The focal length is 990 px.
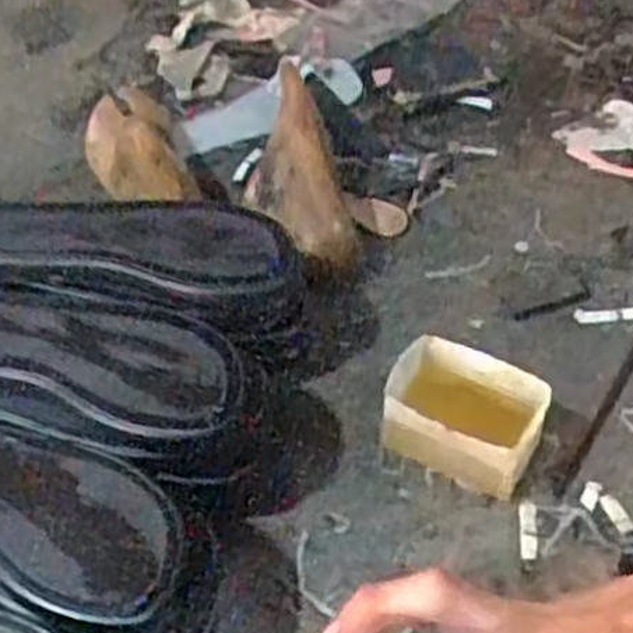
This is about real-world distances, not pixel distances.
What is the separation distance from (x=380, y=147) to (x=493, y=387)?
308 mm

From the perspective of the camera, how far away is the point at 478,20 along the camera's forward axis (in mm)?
1036

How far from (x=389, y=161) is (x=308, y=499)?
0.349m

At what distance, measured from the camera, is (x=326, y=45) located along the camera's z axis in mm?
998

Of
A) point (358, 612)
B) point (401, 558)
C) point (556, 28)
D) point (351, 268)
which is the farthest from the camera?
point (556, 28)

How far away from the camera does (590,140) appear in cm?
89.1

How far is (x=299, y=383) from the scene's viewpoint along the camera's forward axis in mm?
690

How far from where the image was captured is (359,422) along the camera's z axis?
689 mm

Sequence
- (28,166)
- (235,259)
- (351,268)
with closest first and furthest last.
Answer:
(235,259) < (351,268) < (28,166)

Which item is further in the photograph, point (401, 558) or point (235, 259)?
point (235, 259)

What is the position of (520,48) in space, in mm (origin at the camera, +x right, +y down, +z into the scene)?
(205, -269, 993)

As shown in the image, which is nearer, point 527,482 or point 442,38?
point 527,482

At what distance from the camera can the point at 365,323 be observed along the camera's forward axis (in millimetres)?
741

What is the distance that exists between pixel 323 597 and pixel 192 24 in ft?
2.156

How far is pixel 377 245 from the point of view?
787 mm

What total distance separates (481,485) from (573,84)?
472 mm

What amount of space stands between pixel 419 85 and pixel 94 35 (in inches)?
14.51

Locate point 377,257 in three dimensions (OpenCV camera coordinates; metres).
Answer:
(0.048, -0.046, 0.781)

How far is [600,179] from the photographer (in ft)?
2.766

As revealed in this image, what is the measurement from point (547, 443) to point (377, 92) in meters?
0.422

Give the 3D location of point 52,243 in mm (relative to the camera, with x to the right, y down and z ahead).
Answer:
(-183, -50, 687)

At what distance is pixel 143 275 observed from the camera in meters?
0.667

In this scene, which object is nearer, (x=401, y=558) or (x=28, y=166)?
(x=401, y=558)
